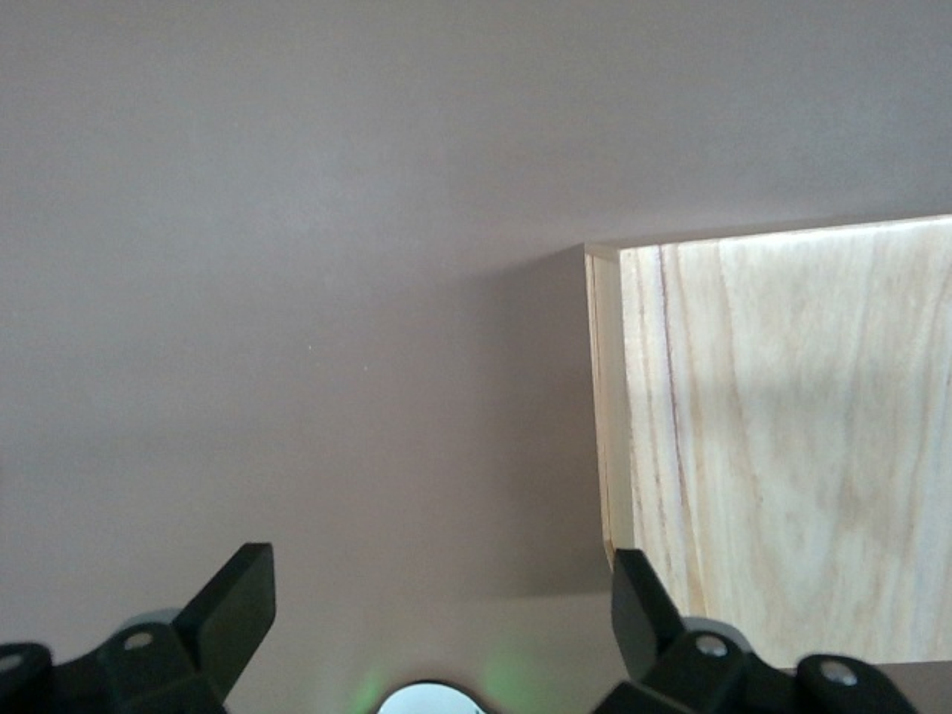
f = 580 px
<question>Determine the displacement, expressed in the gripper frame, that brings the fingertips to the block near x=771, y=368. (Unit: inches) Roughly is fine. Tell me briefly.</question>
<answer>Estimate: 8 inches right, 1 inch up and 10 inches forward.</answer>
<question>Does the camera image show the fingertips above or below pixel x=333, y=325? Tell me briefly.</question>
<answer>The fingertips appear below pixel x=333, y=325 in the camera image.</answer>
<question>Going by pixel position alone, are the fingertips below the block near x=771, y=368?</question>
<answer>Yes.</answer>
